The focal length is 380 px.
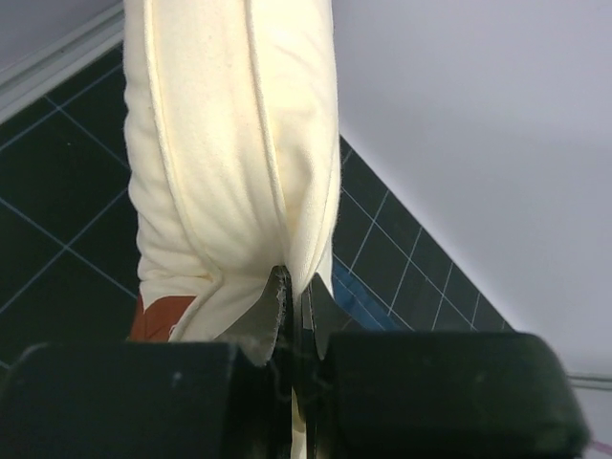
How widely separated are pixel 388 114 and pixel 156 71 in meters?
0.515

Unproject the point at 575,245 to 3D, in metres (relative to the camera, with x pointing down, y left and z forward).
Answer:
(0.023, -0.457, 0.633)

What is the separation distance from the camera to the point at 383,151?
65.4 cm

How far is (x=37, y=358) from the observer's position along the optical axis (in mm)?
33

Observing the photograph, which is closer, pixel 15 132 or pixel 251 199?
pixel 251 199

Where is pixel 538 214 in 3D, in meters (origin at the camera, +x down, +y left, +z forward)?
(-0.028, -0.385, 0.617)

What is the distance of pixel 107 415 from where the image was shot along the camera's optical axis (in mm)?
30

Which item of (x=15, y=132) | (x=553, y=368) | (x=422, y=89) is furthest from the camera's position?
(x=422, y=89)

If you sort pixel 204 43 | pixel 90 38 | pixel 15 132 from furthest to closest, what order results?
pixel 90 38
pixel 15 132
pixel 204 43

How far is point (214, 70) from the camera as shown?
0.442 ft

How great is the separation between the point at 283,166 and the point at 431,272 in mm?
637

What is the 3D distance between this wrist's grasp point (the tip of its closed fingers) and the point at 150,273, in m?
0.069

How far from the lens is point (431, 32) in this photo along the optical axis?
481 millimetres

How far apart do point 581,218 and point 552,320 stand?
1.043 feet

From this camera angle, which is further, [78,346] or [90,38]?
[90,38]

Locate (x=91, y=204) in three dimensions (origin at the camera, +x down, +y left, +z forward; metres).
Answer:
(-0.029, 0.228, 0.394)

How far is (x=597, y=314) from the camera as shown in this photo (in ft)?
2.403

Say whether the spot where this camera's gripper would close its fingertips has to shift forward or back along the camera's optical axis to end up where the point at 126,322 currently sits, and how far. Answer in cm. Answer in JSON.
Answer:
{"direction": "forward", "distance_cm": 23.7}

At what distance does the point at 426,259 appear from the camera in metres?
0.719

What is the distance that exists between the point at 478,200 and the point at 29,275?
2.100ft

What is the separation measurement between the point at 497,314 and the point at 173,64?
87.4 centimetres

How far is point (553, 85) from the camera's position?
0.467 meters

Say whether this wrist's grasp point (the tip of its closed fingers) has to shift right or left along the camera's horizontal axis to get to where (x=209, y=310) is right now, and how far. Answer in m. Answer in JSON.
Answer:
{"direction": "left", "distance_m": 0.035}

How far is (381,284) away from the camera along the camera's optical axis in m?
0.627

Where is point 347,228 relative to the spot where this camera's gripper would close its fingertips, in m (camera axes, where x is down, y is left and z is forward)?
(-0.024, -0.070, 0.464)

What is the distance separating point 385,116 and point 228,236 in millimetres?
514

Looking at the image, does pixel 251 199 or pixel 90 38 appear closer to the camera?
pixel 251 199
